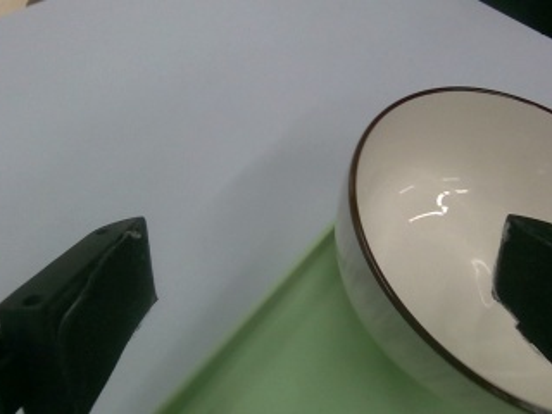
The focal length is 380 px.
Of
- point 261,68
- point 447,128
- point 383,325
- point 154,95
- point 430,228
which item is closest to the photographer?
point 383,325

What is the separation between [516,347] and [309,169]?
12.2 cm

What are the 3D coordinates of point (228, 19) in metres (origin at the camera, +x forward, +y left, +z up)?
(0.239, 0.030, 0.120)

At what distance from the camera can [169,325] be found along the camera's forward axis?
14.5 cm

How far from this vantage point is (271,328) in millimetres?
145

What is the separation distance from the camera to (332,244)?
16.4cm

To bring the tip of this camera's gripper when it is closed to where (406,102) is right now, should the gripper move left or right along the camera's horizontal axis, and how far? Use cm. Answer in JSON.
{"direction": "right", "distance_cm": 3.4}

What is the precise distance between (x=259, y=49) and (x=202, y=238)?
13.1cm

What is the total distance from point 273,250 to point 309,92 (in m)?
0.10

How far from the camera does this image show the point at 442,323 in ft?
0.52

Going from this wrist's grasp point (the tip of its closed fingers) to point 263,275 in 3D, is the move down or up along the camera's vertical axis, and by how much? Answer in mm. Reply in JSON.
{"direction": "down", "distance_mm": 22}

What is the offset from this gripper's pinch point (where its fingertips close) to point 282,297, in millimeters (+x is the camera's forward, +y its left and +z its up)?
(35, 10, -28)

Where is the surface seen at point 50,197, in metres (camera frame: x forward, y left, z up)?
(0.163, 0.097, 0.004)

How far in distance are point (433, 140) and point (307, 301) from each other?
0.272 ft

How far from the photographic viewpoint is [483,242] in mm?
166

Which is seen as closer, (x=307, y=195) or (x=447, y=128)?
(x=447, y=128)

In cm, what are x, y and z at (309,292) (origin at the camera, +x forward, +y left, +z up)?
(15.5, -1.4, -3.5)

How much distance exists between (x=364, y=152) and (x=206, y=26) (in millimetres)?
161

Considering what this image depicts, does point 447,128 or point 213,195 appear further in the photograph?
point 213,195

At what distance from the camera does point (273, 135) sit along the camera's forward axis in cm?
19.9

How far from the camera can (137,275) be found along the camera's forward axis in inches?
3.24

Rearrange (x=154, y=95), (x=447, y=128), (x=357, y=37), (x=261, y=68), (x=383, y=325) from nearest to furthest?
(x=383, y=325)
(x=447, y=128)
(x=154, y=95)
(x=261, y=68)
(x=357, y=37)

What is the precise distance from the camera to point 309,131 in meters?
0.20

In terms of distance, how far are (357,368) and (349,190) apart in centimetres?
7.6

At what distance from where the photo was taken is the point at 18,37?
205mm

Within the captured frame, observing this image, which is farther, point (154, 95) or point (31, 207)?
point (154, 95)

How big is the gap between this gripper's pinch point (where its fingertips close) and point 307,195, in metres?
0.07
